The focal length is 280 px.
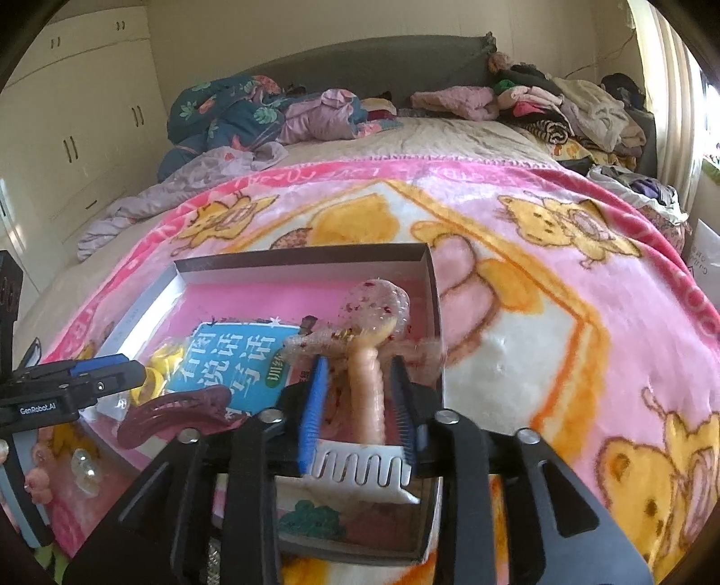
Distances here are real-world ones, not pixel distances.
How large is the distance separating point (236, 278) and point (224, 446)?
25.4 cm

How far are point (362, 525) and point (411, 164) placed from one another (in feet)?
1.957

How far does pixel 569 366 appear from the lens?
0.154m

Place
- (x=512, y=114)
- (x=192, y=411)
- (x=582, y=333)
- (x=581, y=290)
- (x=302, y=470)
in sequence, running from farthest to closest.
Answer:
(x=512, y=114) → (x=581, y=290) → (x=582, y=333) → (x=192, y=411) → (x=302, y=470)

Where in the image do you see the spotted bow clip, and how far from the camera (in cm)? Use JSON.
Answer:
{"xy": [373, 332], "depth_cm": 16.6}

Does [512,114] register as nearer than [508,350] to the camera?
No

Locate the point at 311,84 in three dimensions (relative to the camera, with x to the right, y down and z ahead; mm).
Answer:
(-330, -1493, 1519)

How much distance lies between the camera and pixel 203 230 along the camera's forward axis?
0.441 metres

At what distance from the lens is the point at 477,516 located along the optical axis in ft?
0.127

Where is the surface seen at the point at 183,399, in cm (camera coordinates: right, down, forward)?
(-11.6, 6.9, 14.9)

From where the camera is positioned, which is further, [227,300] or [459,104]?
[459,104]

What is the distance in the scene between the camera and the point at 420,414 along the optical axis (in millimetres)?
77

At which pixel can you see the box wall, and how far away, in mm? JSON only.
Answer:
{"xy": [431, 288], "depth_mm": 194}

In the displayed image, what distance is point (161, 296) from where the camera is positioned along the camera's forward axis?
0.274m

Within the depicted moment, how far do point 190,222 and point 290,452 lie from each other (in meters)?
0.585

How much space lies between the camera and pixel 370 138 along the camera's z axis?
3.075 ft

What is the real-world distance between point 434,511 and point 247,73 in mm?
2572

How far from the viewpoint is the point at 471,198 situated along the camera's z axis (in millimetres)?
381

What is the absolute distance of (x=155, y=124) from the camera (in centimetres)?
176.5
